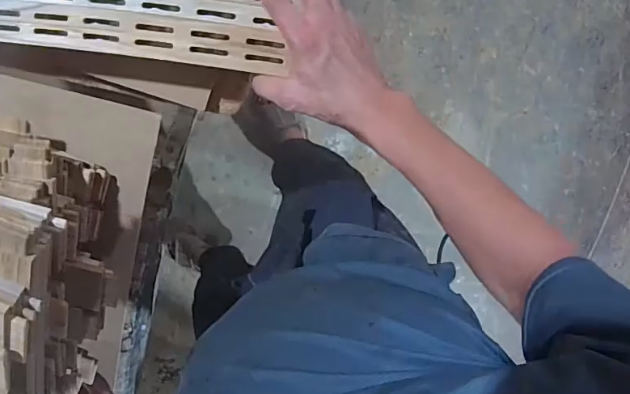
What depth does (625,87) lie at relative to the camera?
142.8 cm

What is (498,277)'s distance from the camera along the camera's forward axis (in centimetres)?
42.4

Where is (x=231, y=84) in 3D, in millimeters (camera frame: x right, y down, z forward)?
(-84, -112, 486)

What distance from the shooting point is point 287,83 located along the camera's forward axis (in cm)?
43.0

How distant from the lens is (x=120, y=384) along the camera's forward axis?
637 mm

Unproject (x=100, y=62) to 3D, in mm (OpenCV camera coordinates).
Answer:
(-208, -129, 441)

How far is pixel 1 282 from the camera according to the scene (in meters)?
0.266

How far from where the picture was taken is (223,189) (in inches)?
53.65

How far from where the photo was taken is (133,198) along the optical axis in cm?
52.8

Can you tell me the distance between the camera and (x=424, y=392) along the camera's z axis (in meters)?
0.261

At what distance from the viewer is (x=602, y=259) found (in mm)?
1606
